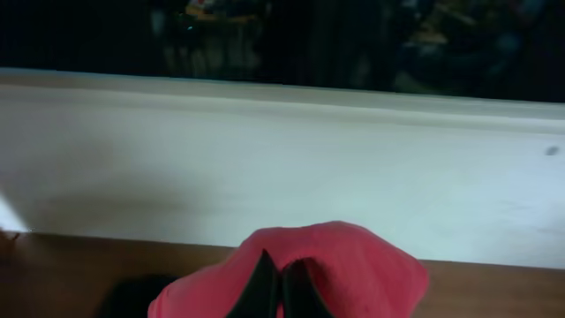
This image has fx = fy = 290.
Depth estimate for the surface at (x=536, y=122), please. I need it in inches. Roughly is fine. About 17 inches from the camera.
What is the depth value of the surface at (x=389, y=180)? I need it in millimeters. Estimated at 521 millimeters.
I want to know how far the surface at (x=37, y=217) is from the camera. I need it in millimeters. Approximately 635 millimeters.
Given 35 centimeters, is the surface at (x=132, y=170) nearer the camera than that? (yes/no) no
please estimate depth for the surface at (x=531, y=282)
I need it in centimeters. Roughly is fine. 64 centimeters or so.
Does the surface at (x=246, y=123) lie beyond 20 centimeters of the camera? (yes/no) yes
